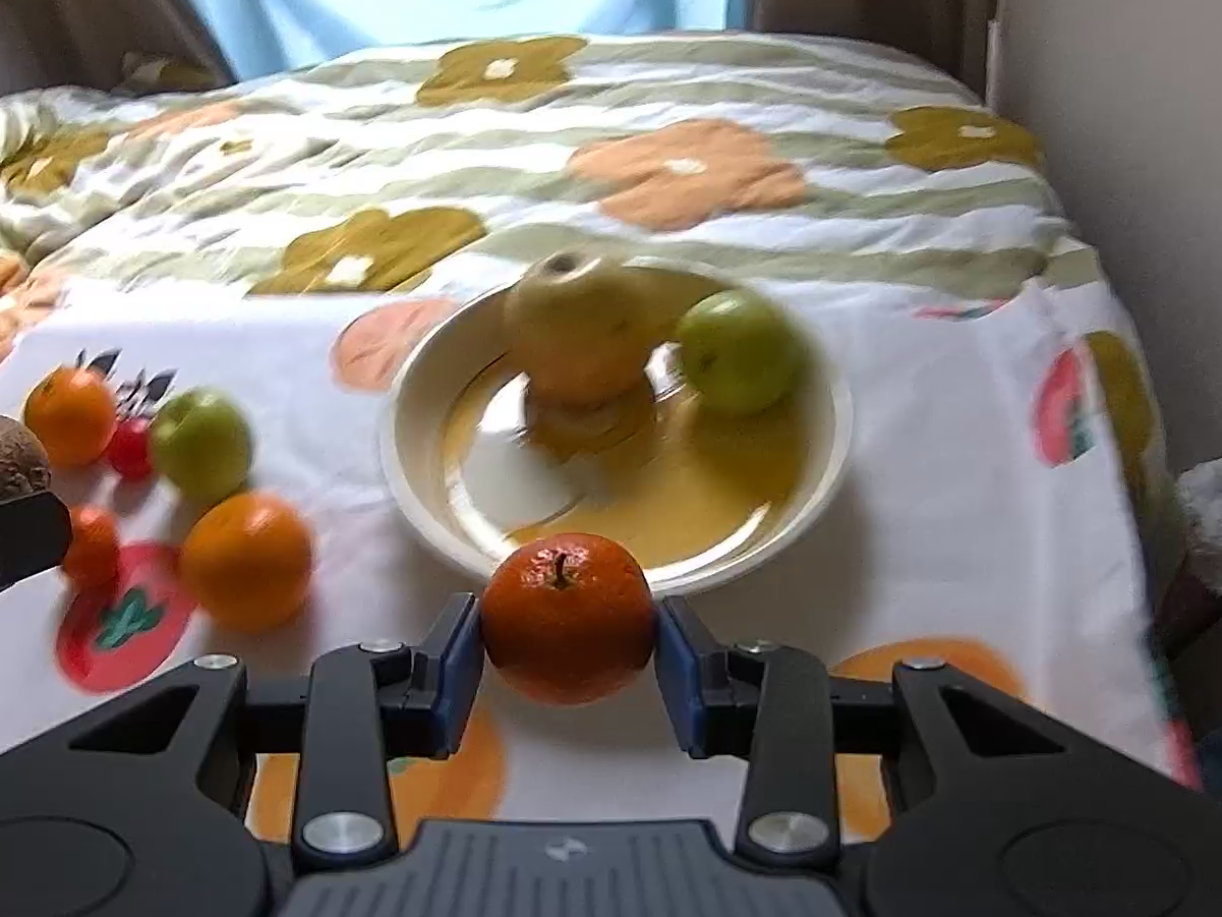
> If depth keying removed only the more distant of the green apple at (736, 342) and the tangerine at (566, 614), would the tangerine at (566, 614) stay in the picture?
Yes
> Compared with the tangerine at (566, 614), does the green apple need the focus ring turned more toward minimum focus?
No
